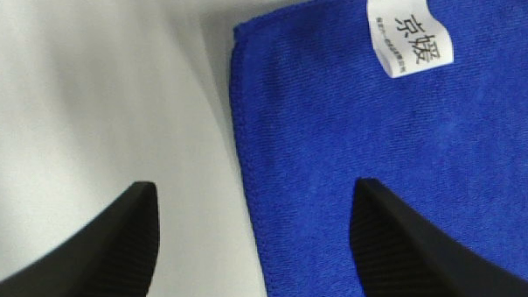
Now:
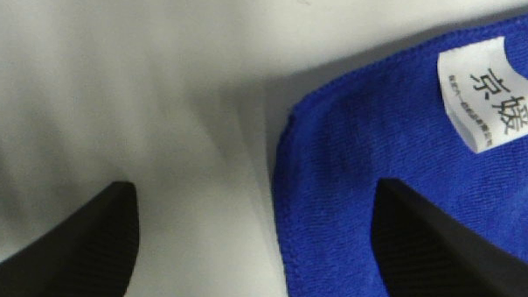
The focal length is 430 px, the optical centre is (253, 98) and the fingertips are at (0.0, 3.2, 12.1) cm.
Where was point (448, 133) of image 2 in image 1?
[379, 69]
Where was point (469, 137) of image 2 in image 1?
[387, 65]
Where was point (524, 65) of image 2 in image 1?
[445, 15]
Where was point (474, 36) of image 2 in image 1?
out of view
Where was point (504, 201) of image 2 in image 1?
[430, 133]
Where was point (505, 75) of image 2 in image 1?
[424, 20]
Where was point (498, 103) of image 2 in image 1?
[413, 40]
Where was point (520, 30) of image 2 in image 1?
out of view
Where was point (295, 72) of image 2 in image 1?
[247, 5]
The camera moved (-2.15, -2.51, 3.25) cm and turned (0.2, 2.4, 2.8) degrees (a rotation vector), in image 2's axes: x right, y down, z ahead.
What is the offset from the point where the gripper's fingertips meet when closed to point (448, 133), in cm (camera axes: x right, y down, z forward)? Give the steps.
Match in image 1: (379, 69)
Lens distortion: small
Corrected for the turn = (379, 69) rotated by (-0.2, -2.4, -2.8) degrees = (358, 65)
Disparity in x = 358 - 448 = -90 px
Pixels from centre = 358 - 253 = 105 px
Depth = (focal length * move right - pixels from centre * move ahead) / disparity = (430 * (-2.15) - 105 * 3.25) / (-90) = (-924.5 - 341.25) / (-90) = -1265.75 / (-90) = 14.1 cm
Right of the camera = (x - centre x) * depth / focal length = (448 - 253) * 14.1 / 430 = 6.4 cm
Down from the camera = (y - centre y) * depth / focal length = (133 - 98) * 14.1 / 430 = 1.1 cm
From the fingertips = (right, down, depth) - fingertips = (6.4, 1.1, 14.1) - (0.0, 3.2, 12.1) = (6.4, -2.1, 2.0) cm
Between the fingers? no
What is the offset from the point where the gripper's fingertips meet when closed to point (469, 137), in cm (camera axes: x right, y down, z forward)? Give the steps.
Match in image 1: (387, 65)
Lens distortion: small
Corrected for the turn = (387, 65) rotated by (-0.2, -2.4, -2.8) degrees = (366, 61)
Disparity in x = 366 - 469 = -103 px
Pixels from centre = 366 - 253 = 113 px
Depth = (focal length * move right - pixels from centre * move ahead) / disparity = (430 * (-2.15) - 113 * 3.25) / (-103) = (-924.5 - 367.25) / (-103) = -1291.75 / (-103) = 12.5 cm
Right of the camera = (x - centre x) * depth / focal length = (469 - 253) * 12.5 / 430 = 6.3 cm
Down from the camera = (y - centre y) * depth / focal length = (137 - 98) * 12.5 / 430 = 1.1 cm
From the fingertips = (right, down, depth) - fingertips = (6.3, 1.1, 12.5) - (0.0, 3.2, 12.1) = (6.3, -2.1, 0.4) cm
Between the fingers? no
